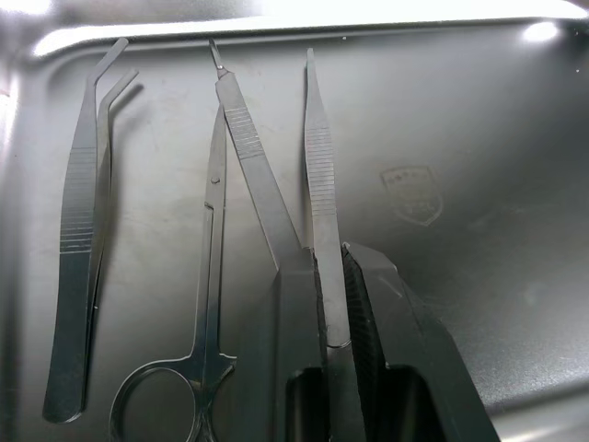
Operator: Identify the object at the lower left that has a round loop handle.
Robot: It is a pair of metal scissors.
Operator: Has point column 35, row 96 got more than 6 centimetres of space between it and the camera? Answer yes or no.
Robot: yes
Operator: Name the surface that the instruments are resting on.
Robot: A shiny metal tray
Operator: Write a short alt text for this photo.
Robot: A robot gripper reaches over several metal surgical-style instruments lying in a shiny steel tray.
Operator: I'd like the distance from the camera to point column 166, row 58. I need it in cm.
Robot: 13.8
